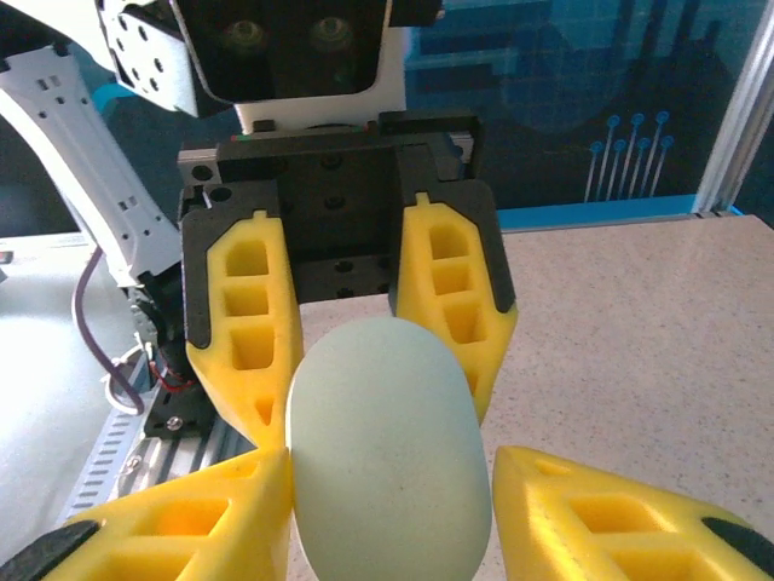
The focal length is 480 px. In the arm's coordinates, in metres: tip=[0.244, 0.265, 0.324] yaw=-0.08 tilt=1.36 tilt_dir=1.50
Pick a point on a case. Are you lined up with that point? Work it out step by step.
Case: at (387, 449)
Spot straight below the gripper: (395, 471)
Error right in the picture ~ -0.001 m
Error up in the picture ~ 0.003 m
Picture right, in the arm's axes = (cos(yaw), sin(yaw)) = (cos(-0.08), sin(-0.08)) = (0.997, -0.080)
Picture up, in the arm's axes = (-sin(yaw), cos(yaw)) = (0.080, 0.997)
Move = error right * picture right + error up * picture up = -0.001 * (0.997, -0.080) + 0.003 * (0.080, 0.997) = (-0.001, 0.003) m
Target = tip + move = (0.244, 0.265) + (-0.001, 0.003) = (0.243, 0.268) m
Length of the move = sqrt((-0.001)**2 + 0.003**2) = 0.003 m
Lined up (within 0.02 m)? 0.003 < 0.02, so yes
